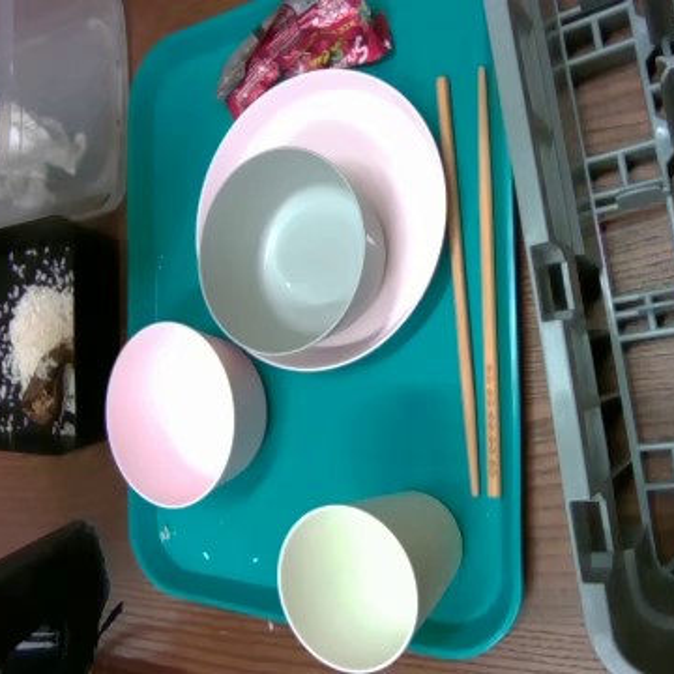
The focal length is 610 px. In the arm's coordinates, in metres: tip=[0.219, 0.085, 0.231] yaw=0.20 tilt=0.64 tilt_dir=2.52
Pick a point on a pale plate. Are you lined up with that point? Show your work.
Pale plate: at (336, 113)
Where the gripper would land if lowered straight down: (570, 440)
Offset right in the image: about -0.159 m
Offset up in the image: about 0.179 m
Image right, in the arm's axes = (cos(yaw), sin(yaw)) = (cos(0.20), sin(0.20)) = (0.980, 0.199)
Image up, in the arm's axes = (-sin(yaw), cos(yaw)) = (-0.199, 0.980)
Move = offset right * image right + offset up * image up = -0.159 * (0.980, 0.199) + 0.179 * (-0.199, 0.980) = (-0.191, 0.144) m
Target = tip + move = (0.219, 0.085) + (-0.191, 0.144) = (0.028, 0.229) m
Distance to move = sqrt((-0.191)^2 + 0.144^2) = 0.239 m
Lined up (within 0.02 m)? 0.239 >= 0.02, so no
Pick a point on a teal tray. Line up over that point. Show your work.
Teal tray: at (366, 420)
Where the gripper would land if lowered straight down: (570, 440)
Offset right in the image: about -0.143 m
Offset up in the image: about -0.011 m (as if seen from straight overhead; perspective puts the point's pixel above the landing spot)
Image right, in the arm's axes = (cos(yaw), sin(yaw)) = (cos(0.20), sin(0.20)) = (0.980, 0.199)
Image up, in the arm's axes = (-sin(yaw), cos(yaw)) = (-0.199, 0.980)
Move = offset right * image right + offset up * image up = -0.143 * (0.980, 0.199) + (-0.011) * (-0.199, 0.980) = (-0.138, -0.039) m
Target = tip + move = (0.219, 0.085) + (-0.138, -0.039) = (0.081, 0.046) m
Distance to move = sqrt((-0.138)^2 + (-0.039)^2) = 0.143 m
Lined up before the move (within 0.02 m)? 0.143 >= 0.02, so no
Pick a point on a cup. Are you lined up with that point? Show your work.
Cup: at (369, 551)
Where the gripper would land if lowered straight down: (570, 440)
Offset right in the image: about -0.100 m
Offset up in the image: about -0.064 m
Image right, in the arm's axes = (cos(yaw), sin(yaw)) = (cos(0.20), sin(0.20)) = (0.980, 0.199)
Image up, in the arm's axes = (-sin(yaw), cos(yaw)) = (-0.199, 0.980)
Move = offset right * image right + offset up * image up = -0.100 * (0.980, 0.199) + (-0.064) * (-0.199, 0.980) = (-0.085, -0.083) m
Target = tip + move = (0.219, 0.085) + (-0.085, -0.083) = (0.134, 0.002) m
Distance to move = sqrt((-0.085)^2 + (-0.083)^2) = 0.119 m
Lined up (within 0.02 m)? 0.119 >= 0.02, so no
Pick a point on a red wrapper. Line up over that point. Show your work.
Red wrapper: at (319, 34)
Where the gripper would land if lowered straight down: (570, 440)
Offset right in the image: about -0.163 m
Offset up in the image: about 0.224 m
Image right, in the arm's axes = (cos(yaw), sin(yaw)) = (cos(0.20), sin(0.20)) = (0.980, 0.199)
Image up, in the arm's axes = (-sin(yaw), cos(yaw)) = (-0.199, 0.980)
Move = offset right * image right + offset up * image up = -0.163 * (0.980, 0.199) + 0.224 * (-0.199, 0.980) = (-0.204, 0.187) m
Target = tip + move = (0.219, 0.085) + (-0.204, 0.187) = (0.015, 0.272) m
Distance to move = sqrt((-0.204)^2 + 0.187^2) = 0.277 m
Lined up before the move (within 0.02 m)? 0.277 >= 0.02, so no
